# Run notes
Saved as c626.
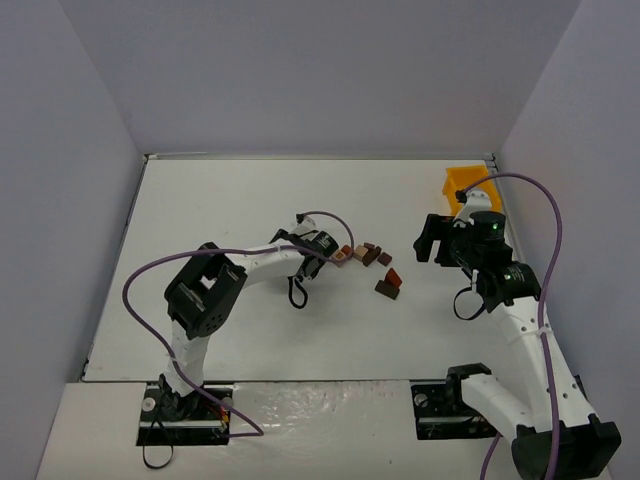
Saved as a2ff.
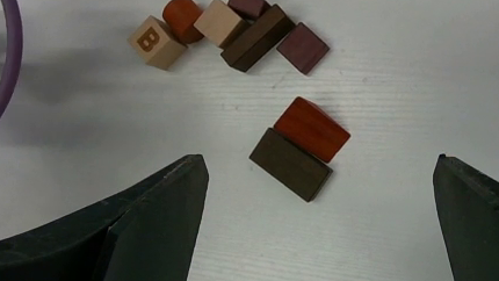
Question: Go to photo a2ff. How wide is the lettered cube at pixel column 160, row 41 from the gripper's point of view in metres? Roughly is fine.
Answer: 0.04

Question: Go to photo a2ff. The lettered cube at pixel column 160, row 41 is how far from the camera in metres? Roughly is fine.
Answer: 0.37

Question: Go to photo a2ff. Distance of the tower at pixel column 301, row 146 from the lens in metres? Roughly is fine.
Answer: 0.35

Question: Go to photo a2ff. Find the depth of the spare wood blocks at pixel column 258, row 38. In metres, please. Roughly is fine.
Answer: 0.35

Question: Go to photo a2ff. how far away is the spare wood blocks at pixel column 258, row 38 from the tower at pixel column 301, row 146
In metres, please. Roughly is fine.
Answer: 0.09

